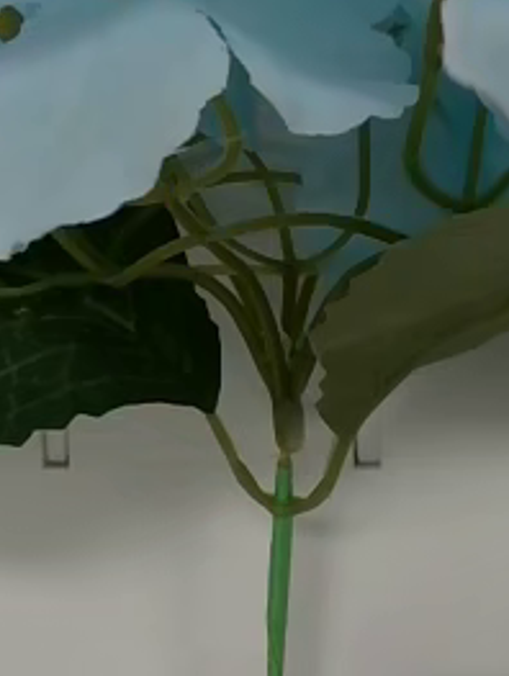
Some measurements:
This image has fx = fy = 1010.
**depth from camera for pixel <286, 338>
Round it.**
Estimated at 18 cm.

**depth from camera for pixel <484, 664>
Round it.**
Estimated at 19 cm.

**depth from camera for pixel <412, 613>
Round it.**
Estimated at 19 cm.

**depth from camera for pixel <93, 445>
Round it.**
Estimated at 20 cm.

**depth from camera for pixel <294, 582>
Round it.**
Estimated at 19 cm.

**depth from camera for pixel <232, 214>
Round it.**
Estimated at 18 cm.

